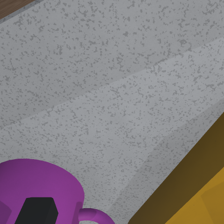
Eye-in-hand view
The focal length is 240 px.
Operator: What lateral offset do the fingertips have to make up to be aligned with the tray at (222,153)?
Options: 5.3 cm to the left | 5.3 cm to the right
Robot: 5.3 cm to the right
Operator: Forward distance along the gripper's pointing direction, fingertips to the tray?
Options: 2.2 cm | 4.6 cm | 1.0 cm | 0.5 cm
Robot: 4.6 cm
